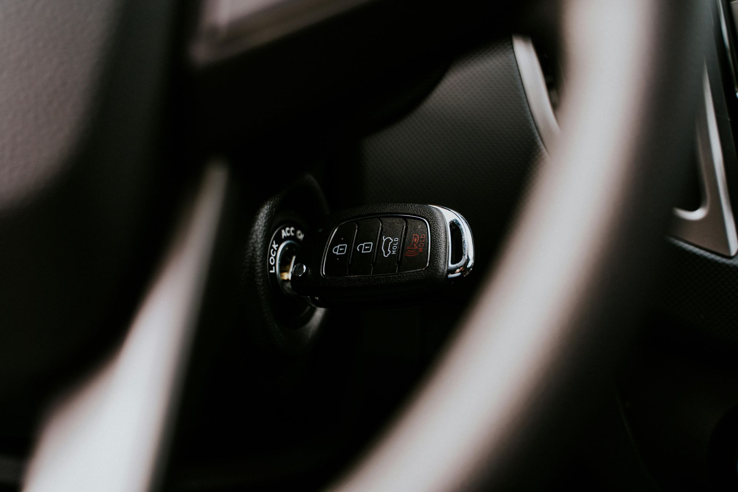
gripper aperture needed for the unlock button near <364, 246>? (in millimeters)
Approx. 10 millimeters.
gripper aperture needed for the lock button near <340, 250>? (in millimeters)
Approx. 10 millimeters.
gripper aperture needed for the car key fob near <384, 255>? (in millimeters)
Approx. 41 millimeters.
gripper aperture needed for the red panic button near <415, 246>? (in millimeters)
Approx. 10 millimeters.
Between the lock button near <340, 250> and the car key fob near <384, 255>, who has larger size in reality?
The car key fob.
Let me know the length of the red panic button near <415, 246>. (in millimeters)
Approx. 21 millimeters.
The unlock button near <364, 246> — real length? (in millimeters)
Approx. 24 millimeters.
